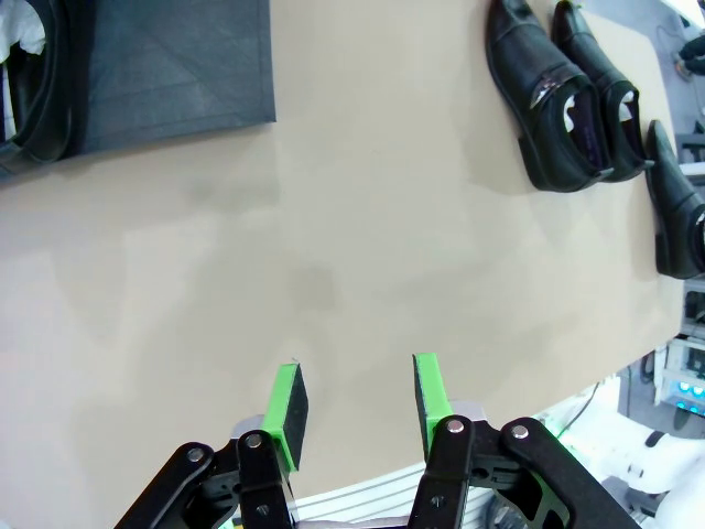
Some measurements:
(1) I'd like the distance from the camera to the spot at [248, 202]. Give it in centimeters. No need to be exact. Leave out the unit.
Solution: 36
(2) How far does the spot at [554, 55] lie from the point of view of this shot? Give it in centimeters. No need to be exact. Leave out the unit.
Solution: 37
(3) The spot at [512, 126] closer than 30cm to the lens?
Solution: No.
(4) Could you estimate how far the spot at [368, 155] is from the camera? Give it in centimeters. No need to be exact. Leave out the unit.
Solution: 39
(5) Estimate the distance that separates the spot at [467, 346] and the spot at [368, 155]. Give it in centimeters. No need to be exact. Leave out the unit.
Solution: 24
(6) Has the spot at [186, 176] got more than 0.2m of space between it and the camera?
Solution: Yes.
